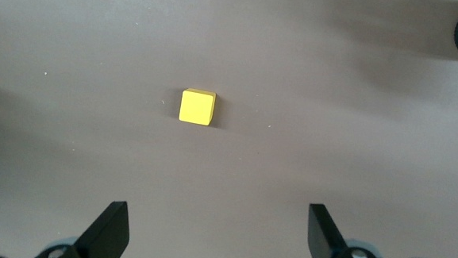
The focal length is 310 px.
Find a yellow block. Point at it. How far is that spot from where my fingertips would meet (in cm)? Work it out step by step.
Where the fingertips would meet: pixel (221, 211), depth ≈ 16.4 cm
Yellow block: pixel (198, 102), depth ≈ 49.7 cm
Forward = object depth - fingertip depth = 49.7 - 16.4 = 33.3 cm
Right of the fingertips ≈ -6.0 cm
Down from the fingertips ≈ -5.5 cm
Total distance = sqrt(forward^2 + right^2 + down^2) = sqrt(33.3^2 + (-6.0)^2 + (-5.5)^2) = 34.3 cm
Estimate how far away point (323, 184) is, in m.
0.56
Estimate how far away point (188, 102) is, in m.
0.50
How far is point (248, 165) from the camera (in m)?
0.56
